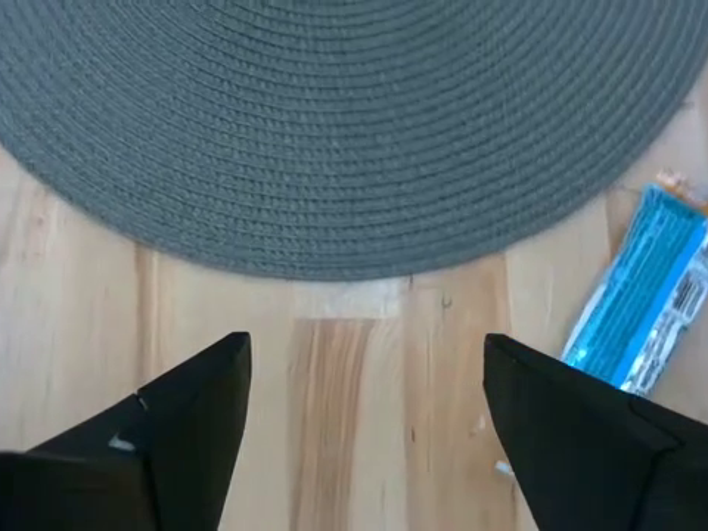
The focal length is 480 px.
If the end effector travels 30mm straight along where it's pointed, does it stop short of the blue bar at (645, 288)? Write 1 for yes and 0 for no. 1
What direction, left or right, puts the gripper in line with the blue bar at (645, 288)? Right
